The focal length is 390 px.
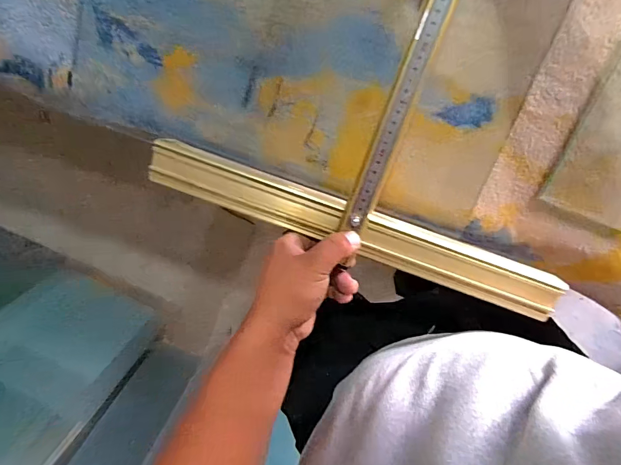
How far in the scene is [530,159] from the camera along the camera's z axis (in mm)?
428

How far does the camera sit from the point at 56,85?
46.6 cm

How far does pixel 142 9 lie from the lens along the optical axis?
0.43 m

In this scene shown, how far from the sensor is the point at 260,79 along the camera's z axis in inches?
17.35

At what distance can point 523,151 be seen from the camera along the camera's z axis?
1.400 ft

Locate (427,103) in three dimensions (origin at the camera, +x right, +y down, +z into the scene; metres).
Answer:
(0.128, -0.141, 0.427)

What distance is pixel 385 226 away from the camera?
428 mm

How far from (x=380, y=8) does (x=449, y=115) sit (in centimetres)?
13.5

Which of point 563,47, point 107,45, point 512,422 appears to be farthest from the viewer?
point 107,45

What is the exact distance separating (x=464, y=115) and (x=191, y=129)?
0.31 metres

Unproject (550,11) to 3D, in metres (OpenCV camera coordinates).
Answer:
(0.239, -0.220, 0.392)

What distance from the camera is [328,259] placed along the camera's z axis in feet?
1.23

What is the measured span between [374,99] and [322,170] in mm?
96

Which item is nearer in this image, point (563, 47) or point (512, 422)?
point (512, 422)

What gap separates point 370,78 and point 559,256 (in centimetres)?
29.7

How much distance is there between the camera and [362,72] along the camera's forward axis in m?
0.42

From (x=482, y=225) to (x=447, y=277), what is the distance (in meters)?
0.07

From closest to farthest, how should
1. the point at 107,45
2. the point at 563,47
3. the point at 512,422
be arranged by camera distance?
the point at 512,422
the point at 563,47
the point at 107,45

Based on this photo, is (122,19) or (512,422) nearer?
(512,422)

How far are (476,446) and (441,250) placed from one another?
21.1 cm

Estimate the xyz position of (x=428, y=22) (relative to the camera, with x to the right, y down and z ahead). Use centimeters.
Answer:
(10.5, -18.7, 34.9)

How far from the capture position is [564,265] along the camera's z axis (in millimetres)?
456

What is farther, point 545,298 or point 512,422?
point 545,298
